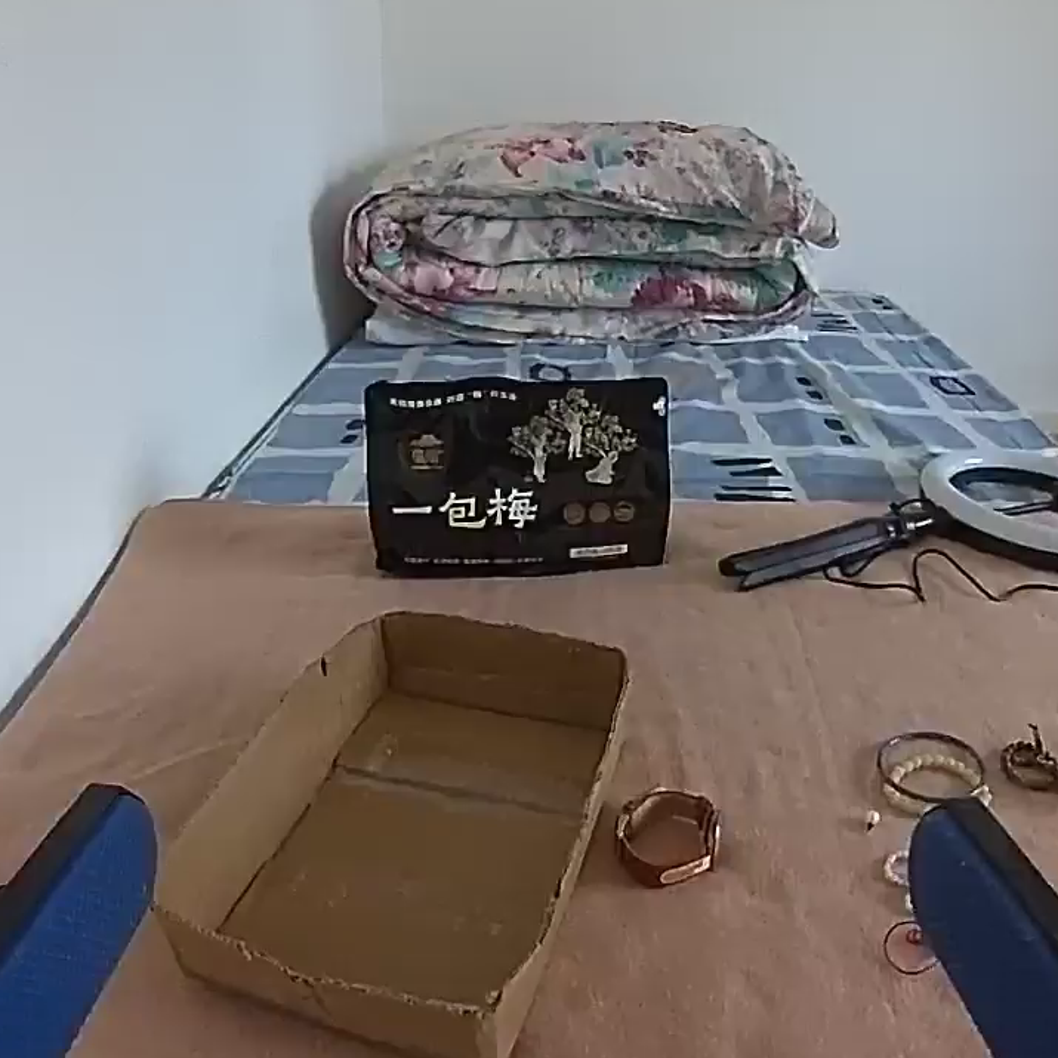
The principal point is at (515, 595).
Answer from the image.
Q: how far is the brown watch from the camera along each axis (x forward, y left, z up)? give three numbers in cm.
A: (46.4, -7.5, -15.8)
